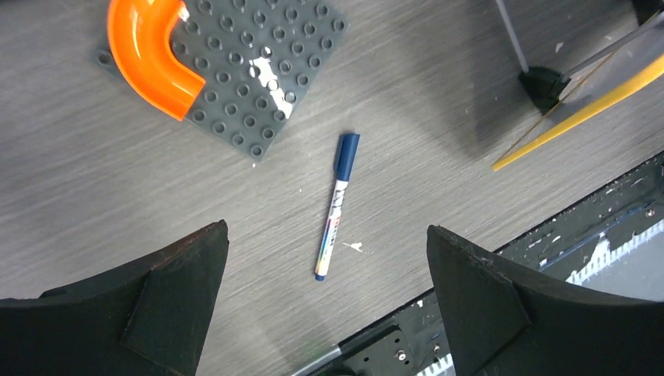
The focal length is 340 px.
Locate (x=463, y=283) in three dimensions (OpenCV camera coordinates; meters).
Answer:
(0.042, 0.030, 0.108)

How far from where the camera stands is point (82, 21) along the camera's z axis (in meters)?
0.212

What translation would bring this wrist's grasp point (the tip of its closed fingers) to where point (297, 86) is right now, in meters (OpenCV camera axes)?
(-0.024, -0.097, 0.110)

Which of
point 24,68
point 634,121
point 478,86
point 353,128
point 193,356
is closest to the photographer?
point 193,356

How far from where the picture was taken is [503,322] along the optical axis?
0.274ft

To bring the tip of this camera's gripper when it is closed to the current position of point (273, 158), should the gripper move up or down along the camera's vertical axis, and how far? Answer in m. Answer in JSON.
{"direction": "up", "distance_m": 0.044}

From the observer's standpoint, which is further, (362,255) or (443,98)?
(362,255)

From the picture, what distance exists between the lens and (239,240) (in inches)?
11.45

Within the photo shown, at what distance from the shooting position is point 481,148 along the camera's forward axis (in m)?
0.340

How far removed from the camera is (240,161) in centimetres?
27.0

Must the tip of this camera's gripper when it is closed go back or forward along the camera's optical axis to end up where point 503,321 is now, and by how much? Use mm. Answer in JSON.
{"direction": "back", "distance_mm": 66}

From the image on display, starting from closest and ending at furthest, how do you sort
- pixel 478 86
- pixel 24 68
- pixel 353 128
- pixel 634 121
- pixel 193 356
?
pixel 193 356 < pixel 24 68 < pixel 353 128 < pixel 478 86 < pixel 634 121

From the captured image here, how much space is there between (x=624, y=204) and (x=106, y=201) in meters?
0.583

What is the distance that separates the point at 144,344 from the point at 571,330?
93mm

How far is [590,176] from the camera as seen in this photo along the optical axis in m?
0.404

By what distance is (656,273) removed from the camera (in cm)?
51.5

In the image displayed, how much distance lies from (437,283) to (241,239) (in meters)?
0.197

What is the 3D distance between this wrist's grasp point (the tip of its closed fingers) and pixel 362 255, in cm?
19.6

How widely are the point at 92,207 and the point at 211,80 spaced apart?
12.9cm

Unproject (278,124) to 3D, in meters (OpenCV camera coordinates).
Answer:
(-0.041, -0.051, 0.263)

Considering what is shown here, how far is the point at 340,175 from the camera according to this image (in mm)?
292

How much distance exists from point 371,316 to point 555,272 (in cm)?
25.9

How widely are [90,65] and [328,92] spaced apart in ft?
0.543

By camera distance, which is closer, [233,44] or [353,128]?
[233,44]

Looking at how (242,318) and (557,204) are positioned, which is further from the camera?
(557,204)

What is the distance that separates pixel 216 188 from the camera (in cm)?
27.1

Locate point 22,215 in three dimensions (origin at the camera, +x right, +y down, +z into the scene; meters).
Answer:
(-0.217, 0.018, 0.235)
